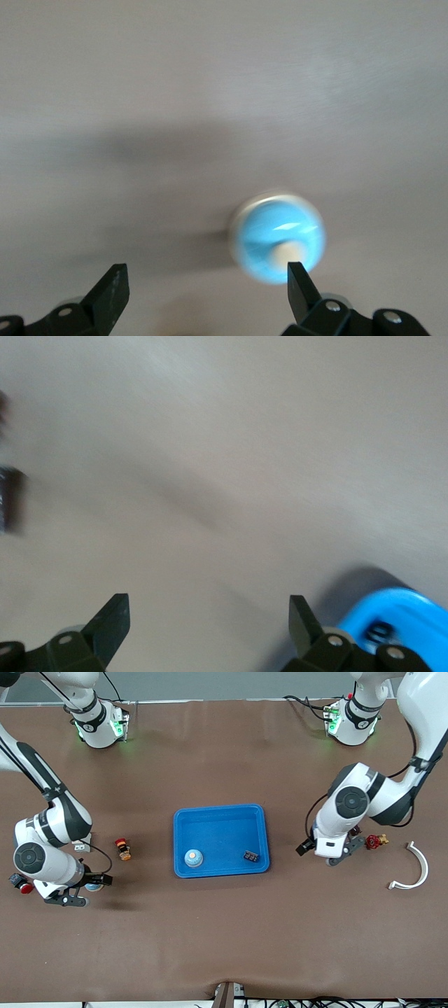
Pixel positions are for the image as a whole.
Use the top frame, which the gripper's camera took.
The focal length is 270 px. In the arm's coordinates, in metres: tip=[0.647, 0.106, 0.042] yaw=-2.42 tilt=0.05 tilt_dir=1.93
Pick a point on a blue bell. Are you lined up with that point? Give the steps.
Blue bell: at (279, 237)
Spot straight below the gripper: (212, 235)
Offset right in the image ≈ 0.046 m
Offset up in the image ≈ 0.013 m
Image right, in the arm's axes = (cos(yaw), sin(yaw)) = (cos(-2.42), sin(-2.42)) = (-0.751, -0.661)
Image up, in the arm's axes = (-sin(yaw), cos(yaw)) = (0.661, -0.751)
Move = offset right · image right + offset up · image up = 0.046 · (-0.751, -0.661) + 0.013 · (0.661, -0.751) = (-0.026, -0.040) m
New position = tip + move = (0.647, 0.106) + (-0.026, -0.040) = (0.621, 0.066) m
Length of the move = √((-0.026)² + (-0.040)²) = 0.048 m
Lined up (within 0.02 m)? 0.048 ≥ 0.02, so no
